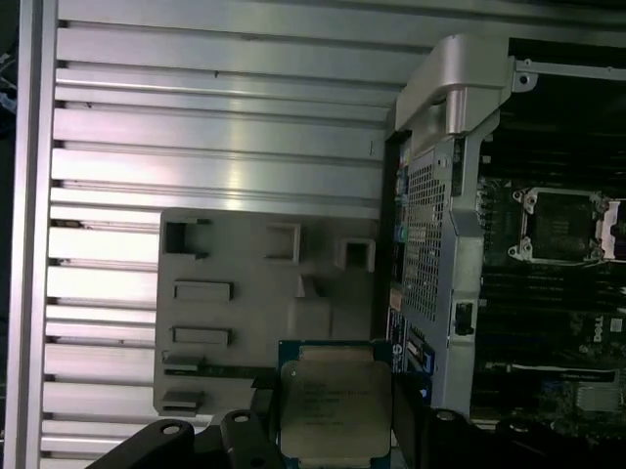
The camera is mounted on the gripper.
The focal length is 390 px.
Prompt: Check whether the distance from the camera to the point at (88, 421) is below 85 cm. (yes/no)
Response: Yes

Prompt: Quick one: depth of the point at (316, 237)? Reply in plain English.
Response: In camera coordinates, the point at (316, 237) has a depth of 38.8 cm.

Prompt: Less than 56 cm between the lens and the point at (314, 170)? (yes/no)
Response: Yes

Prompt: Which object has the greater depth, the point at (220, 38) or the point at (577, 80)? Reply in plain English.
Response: Checking the point at (220, 38) against the point at (577, 80), the farther from the camera turns out to be the point at (220, 38).

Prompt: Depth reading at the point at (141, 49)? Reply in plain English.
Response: Measured from the camera, the point at (141, 49) is 38.0 cm away.

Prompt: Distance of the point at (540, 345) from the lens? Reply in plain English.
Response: Looking through the camera, the point at (540, 345) is about 38.6 cm away.

